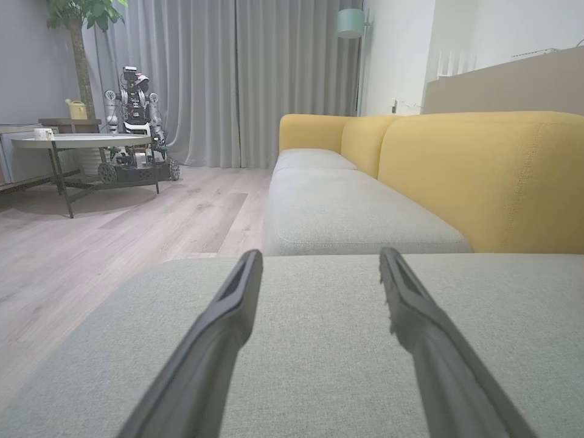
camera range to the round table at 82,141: 1.83m
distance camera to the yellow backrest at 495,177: 0.73m
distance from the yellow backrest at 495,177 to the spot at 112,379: 0.87m
